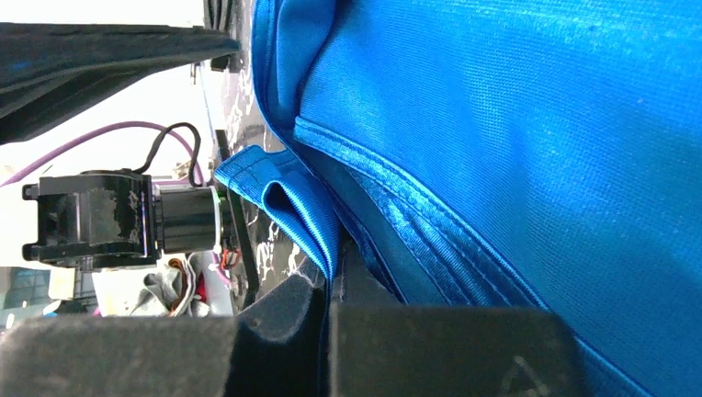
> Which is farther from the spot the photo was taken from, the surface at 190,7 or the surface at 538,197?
the surface at 190,7
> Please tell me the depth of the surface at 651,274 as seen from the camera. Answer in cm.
6.0 centimeters
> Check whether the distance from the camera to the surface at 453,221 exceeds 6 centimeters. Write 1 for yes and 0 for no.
1
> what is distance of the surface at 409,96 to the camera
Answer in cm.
10.9 centimeters
